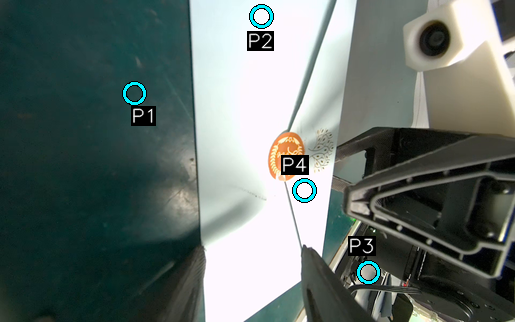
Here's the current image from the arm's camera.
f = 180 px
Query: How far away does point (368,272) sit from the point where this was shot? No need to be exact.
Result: 13 inches
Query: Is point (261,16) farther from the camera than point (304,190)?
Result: no
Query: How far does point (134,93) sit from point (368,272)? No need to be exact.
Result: 17 inches
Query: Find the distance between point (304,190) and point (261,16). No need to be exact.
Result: 5 inches
